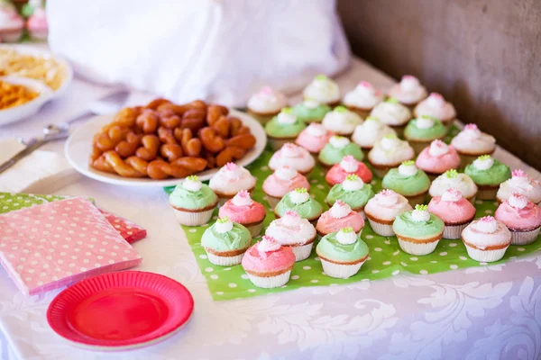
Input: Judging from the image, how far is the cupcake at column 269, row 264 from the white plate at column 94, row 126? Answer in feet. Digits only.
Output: 1.8
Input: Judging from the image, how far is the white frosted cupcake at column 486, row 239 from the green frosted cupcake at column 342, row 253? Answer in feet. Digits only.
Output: 0.6
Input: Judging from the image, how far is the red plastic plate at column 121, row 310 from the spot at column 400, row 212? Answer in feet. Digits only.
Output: 1.3
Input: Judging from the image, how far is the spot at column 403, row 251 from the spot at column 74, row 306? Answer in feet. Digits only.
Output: 1.4
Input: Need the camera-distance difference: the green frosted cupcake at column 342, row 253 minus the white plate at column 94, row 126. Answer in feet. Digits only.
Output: -1.3
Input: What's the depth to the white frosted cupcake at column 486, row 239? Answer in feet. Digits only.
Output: 4.4
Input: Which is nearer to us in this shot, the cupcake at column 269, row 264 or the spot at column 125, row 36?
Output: cupcake at column 269, row 264
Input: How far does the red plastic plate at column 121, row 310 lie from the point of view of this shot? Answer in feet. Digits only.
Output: 4.2
